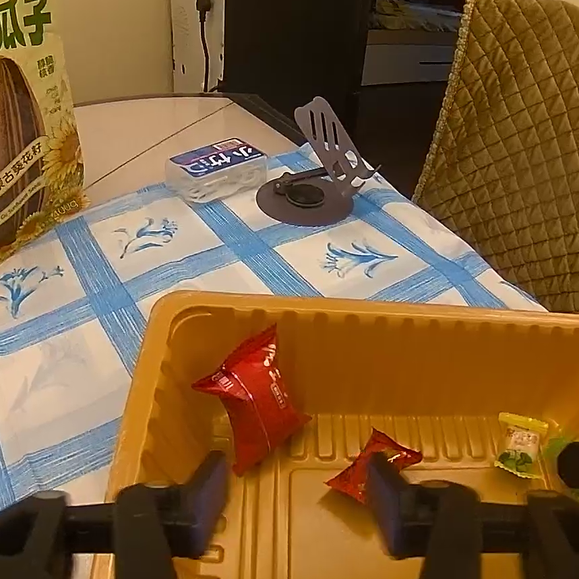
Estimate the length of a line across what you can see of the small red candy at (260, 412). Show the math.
Actual size ≈ 5.3 cm
Opposite edges: (232, 353), (277, 446)
Size in the image = √((277 − 232)² + (446 − 353)²) = 103 px
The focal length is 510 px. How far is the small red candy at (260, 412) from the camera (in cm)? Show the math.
Distance = focal length × actual size ÷ size in the image = 510 × 5.3 ÷ 103 = 26.2 cm
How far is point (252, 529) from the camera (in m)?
0.237
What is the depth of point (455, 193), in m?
0.822
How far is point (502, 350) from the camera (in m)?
0.268
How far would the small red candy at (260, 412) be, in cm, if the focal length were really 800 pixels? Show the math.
Distance = focal length × actual size ÷ size in the image = 800 × 5.3 ÷ 103 = 41.2 cm
